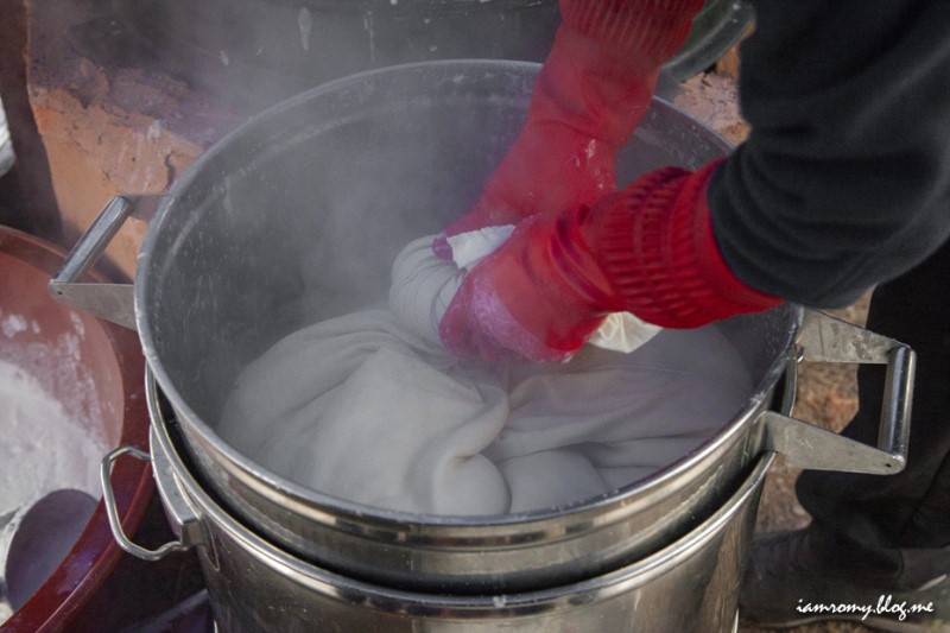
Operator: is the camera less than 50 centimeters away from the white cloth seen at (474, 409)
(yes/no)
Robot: no
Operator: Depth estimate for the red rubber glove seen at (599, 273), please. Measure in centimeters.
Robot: 90 centimeters
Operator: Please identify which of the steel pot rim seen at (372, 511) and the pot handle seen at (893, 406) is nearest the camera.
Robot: the steel pot rim
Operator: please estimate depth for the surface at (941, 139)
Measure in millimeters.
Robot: 749 millimeters
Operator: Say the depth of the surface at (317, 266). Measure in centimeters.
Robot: 131 centimeters
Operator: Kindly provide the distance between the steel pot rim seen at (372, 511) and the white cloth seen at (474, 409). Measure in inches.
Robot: 11 inches
